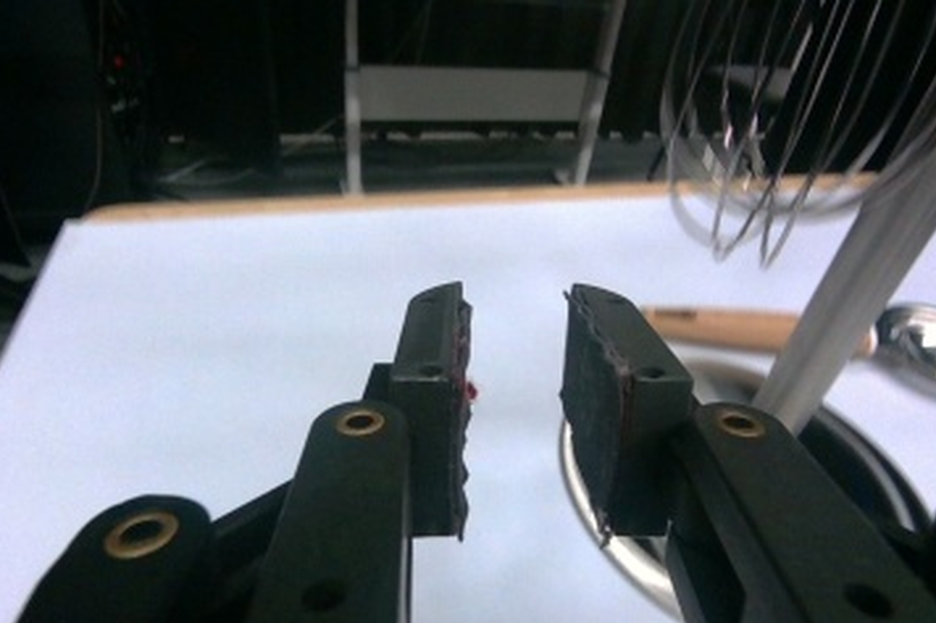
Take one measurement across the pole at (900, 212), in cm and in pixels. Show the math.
Actual span ≈ 1.8 cm
Edge pixels: (877, 197), (932, 234)
Span in the image = sqrt((932 - 877)^2 + (234 - 197)^2) = 66 px
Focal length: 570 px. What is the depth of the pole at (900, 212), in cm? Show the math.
Distance from the camera = focal length * actual span / span in the image = 570 * 1.8 / 66 = 15.5 cm
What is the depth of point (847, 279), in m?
0.17
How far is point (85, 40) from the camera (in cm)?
111.8
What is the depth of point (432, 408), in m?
0.08
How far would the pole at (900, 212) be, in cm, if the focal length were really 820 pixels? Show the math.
Distance from the camera = focal length * actual span / span in the image = 820 * 1.8 / 66 = 22.4 cm
